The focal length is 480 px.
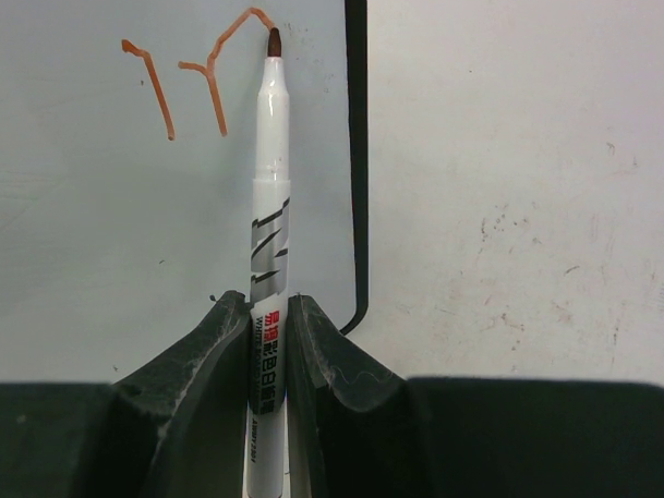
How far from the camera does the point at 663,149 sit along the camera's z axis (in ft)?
1.006

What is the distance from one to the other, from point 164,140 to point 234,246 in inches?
1.98

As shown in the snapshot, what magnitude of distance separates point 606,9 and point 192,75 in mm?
332

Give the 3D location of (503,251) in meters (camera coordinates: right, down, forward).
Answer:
(0.094, 0.001, 0.276)

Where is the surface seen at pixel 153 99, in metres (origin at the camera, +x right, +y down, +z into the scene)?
(-0.040, -0.034, 0.103)

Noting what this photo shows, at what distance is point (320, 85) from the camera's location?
115 mm

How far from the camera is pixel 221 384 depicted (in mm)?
77

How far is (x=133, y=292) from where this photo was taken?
15.1 cm

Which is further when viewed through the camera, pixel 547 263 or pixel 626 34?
pixel 626 34

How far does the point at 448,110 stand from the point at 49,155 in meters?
0.243

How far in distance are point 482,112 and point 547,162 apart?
0.158 ft

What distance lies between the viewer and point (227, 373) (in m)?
0.084

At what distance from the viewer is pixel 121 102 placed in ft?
0.328

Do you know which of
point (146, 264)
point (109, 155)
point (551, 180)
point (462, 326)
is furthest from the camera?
point (551, 180)

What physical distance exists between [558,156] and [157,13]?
266 mm

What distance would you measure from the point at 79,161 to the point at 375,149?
7.83 inches

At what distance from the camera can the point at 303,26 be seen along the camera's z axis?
0.336 feet

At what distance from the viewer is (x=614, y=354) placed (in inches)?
10.60

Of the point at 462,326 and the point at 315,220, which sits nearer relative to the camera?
the point at 315,220

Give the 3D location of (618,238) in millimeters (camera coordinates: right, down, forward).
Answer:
(161, -6, 287)

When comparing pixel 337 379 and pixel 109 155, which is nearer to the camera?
pixel 337 379

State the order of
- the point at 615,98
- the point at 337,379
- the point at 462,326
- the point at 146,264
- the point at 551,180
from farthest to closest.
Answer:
the point at 615,98 → the point at 551,180 → the point at 462,326 → the point at 146,264 → the point at 337,379

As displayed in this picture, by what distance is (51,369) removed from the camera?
16.6 cm
